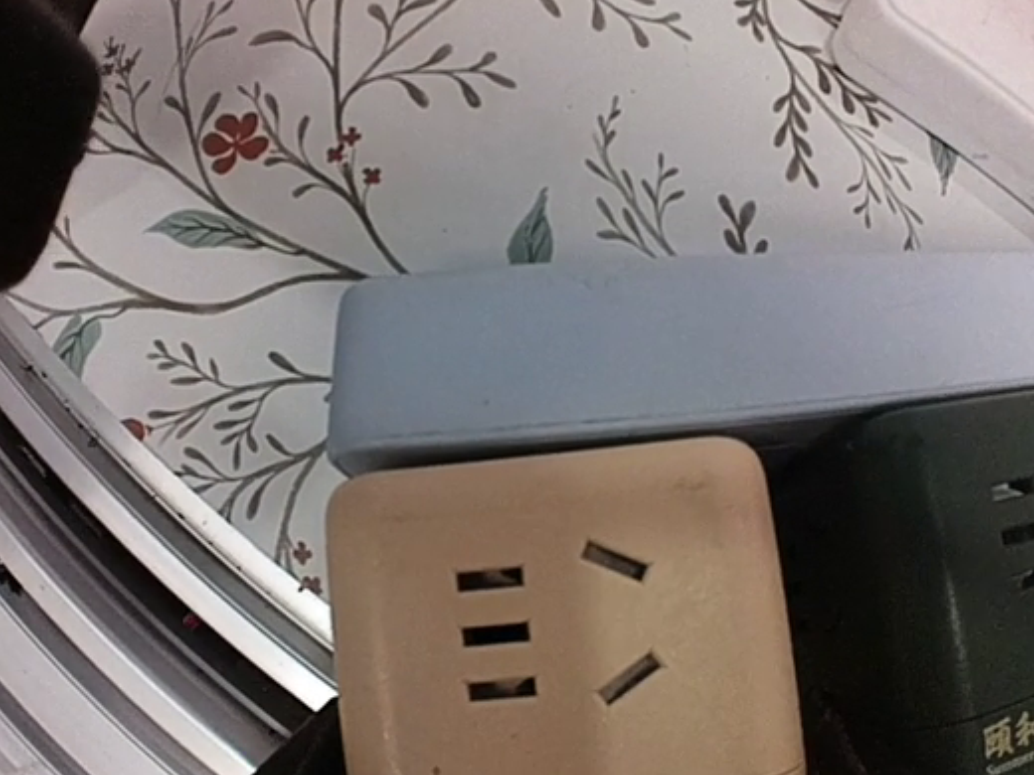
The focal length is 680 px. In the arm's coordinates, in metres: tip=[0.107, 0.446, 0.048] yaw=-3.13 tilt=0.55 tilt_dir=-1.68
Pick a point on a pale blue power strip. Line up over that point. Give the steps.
Pale blue power strip: at (510, 360)
Going straight down, the gripper lands at: (575, 732)
Offset right in the picture ≈ -0.008 m
Offset up in the picture ≈ 0.055 m
Picture right, in the arm's axes = (cos(yaw), sin(yaw)) = (cos(-3.13), sin(-3.13)) = (-1.000, -0.012)
Picture up, in the arm's axes = (-sin(yaw), cos(yaw)) = (0.012, -1.000)
Move = offset right · picture right + offset up · picture up = -0.008 · (-1.000, -0.012) + 0.055 · (0.012, -1.000) = (0.009, -0.055) m
New position = tip + move = (0.107, 0.446) + (0.009, -0.055) = (0.116, 0.391) m
Length of the move = √(0.009² + (-0.055)²) = 0.056 m
Lined up before moving (within 0.02 m)? 0.056 ≥ 0.02, so no
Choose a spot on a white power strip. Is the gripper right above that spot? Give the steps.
White power strip: at (947, 32)
Going straight down, the gripper lands at: (575, 732)
Offset right in the picture ≈ 0.081 m
Offset up in the picture ≈ 0.126 m
Picture right, in the arm's axes = (cos(yaw), sin(yaw)) = (cos(-3.13), sin(-3.13)) = (-1.000, -0.012)
Picture up, in the arm's axes = (-sin(yaw), cos(yaw)) = (0.012, -1.000)
Move = offset right · picture right + offset up · picture up = 0.081 · (-1.000, -0.012) + 0.126 · (0.012, -1.000) = (-0.079, -0.127) m
New position = tip + move = (0.107, 0.446) + (-0.079, -0.127) = (0.028, 0.319) m
Length of the move = √((-0.079)² + (-0.127)²) = 0.150 m
Lined up (within 0.02 m)? 0.150 ≥ 0.02, so no
